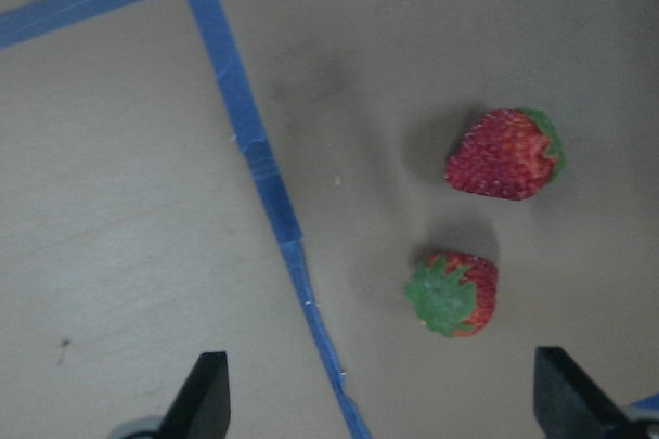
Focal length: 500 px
> i need the depth for the strawberry near (509, 156)
a. 3.2 inches
b. 6.5 inches
c. 26.1 inches
d. 13.0 inches
b
> What horizontal-and-vertical displacement aligns the gripper with the strawberry near (509, 156)?
a. right by 1.7 inches and up by 2.5 inches
b. right by 1.7 inches and down by 2.5 inches
c. left by 1.7 inches and down by 2.5 inches
d. left by 1.7 inches and up by 2.5 inches
a
